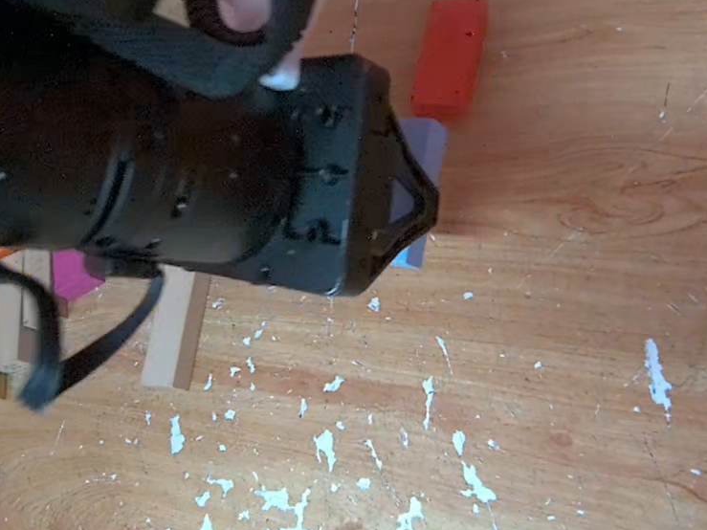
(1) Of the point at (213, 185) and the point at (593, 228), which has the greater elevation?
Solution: point at (213, 185)
